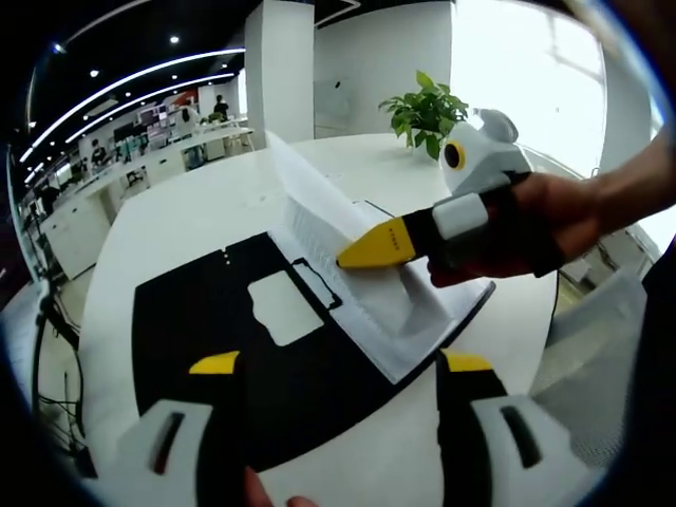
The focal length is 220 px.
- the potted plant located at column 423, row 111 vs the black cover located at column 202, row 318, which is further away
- the potted plant
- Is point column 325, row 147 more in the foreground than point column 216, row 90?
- yep
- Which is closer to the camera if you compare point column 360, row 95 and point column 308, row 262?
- point column 308, row 262
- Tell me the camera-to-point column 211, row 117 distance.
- 387.6 cm
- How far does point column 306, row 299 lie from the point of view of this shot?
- 25.8 cm
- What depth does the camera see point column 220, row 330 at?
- 22.0 cm
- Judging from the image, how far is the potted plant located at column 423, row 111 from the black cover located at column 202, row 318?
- 91.6 cm
